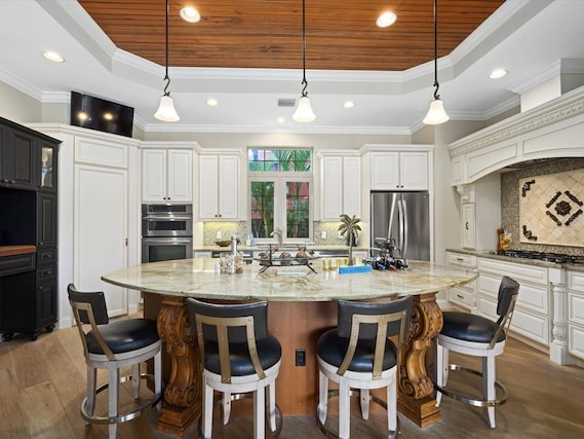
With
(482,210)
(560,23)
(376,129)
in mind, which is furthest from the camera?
(376,129)

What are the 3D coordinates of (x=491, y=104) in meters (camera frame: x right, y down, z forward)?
(2.89, -1.67, 4.29)

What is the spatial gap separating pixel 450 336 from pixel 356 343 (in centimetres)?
88

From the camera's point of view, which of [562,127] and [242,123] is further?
[242,123]

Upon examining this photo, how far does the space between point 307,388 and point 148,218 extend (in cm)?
344

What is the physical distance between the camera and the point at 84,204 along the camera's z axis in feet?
11.9

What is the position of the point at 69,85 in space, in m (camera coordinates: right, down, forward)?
(-2.86, -1.71, 3.53)

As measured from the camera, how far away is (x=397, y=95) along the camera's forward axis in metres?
3.88

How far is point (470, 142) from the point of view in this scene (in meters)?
4.18

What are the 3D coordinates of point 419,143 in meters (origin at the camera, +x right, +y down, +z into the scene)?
(2.20, -1.32, 5.07)

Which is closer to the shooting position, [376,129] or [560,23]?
[560,23]

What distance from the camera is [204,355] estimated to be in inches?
60.3

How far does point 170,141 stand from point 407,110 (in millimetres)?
3794

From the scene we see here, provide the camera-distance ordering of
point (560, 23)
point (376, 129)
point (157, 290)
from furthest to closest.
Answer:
point (376, 129), point (560, 23), point (157, 290)

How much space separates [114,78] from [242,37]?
1668 mm

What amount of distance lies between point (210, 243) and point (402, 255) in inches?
129

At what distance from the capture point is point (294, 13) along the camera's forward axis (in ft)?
8.84

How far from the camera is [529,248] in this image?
3.91m

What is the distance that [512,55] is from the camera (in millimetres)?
3005

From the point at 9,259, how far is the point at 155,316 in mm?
1953

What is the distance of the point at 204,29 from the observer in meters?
2.86

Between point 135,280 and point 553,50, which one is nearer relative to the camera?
point 135,280

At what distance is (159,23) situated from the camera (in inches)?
108
